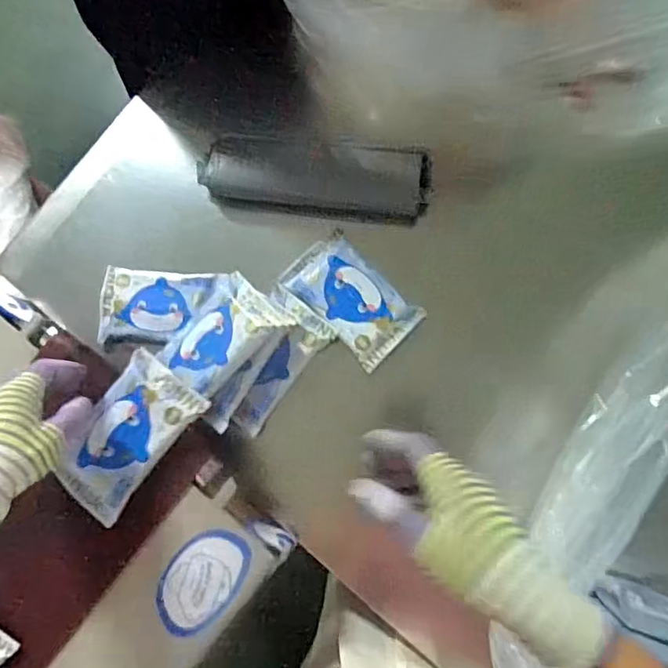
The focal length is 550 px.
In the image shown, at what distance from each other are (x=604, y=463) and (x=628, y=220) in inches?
17.09

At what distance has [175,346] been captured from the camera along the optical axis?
0.571m

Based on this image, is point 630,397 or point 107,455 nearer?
point 630,397

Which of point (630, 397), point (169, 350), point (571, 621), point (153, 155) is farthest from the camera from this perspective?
point (153, 155)

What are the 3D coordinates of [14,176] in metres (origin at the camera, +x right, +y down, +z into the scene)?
(-0.494, -0.244, 0.852)

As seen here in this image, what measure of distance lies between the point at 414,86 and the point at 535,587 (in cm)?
53.7

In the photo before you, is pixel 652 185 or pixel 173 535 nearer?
pixel 173 535

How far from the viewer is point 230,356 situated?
54.4cm

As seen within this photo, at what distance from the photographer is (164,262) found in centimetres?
68.3

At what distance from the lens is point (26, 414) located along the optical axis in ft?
1.359

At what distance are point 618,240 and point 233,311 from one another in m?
0.518

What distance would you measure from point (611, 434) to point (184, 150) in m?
0.544

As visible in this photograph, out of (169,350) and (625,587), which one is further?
(169,350)

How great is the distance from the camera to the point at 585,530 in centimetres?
41.2

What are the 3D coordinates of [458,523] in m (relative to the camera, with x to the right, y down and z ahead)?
(0.075, 0.114, 0.330)

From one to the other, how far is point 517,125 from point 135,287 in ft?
1.544

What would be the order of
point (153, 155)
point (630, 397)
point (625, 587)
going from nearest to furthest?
1. point (630, 397)
2. point (625, 587)
3. point (153, 155)

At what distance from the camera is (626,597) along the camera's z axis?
0.474 m

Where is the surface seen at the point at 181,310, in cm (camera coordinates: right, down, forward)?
(-16.6, -2.6, 59.7)

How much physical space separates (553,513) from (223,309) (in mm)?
355

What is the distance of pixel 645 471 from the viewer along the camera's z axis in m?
0.386

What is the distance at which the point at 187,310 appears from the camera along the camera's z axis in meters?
0.587

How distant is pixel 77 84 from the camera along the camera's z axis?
1604mm
